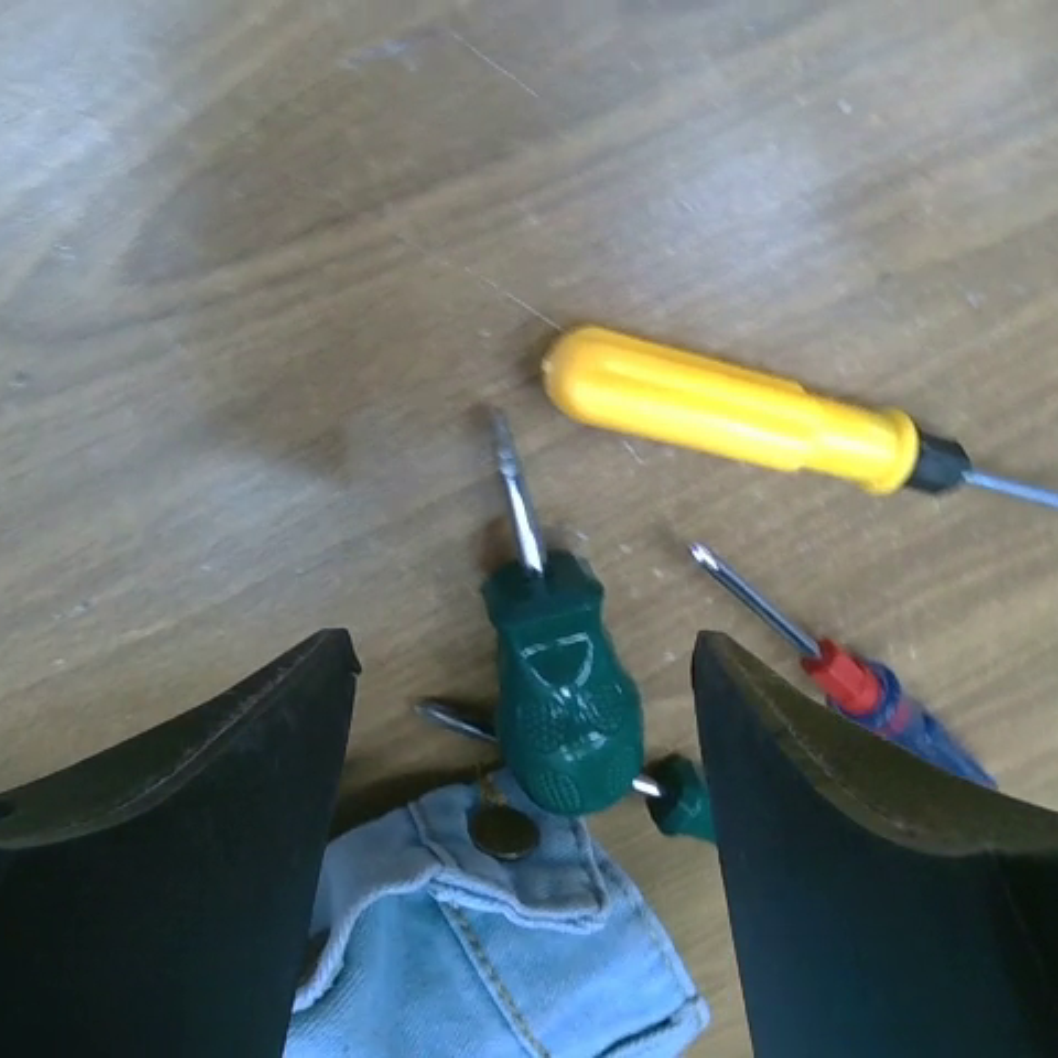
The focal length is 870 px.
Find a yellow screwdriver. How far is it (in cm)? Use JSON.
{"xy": [739, 417], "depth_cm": 16.9}
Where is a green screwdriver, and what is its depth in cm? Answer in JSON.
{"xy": [563, 691], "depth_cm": 18.3}
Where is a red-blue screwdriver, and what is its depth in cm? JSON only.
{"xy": [876, 686], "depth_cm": 22.8}
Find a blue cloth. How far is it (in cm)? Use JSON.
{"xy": [488, 951], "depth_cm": 18.7}
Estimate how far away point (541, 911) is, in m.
0.182
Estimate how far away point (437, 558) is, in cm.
19.0
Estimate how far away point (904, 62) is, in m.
0.157
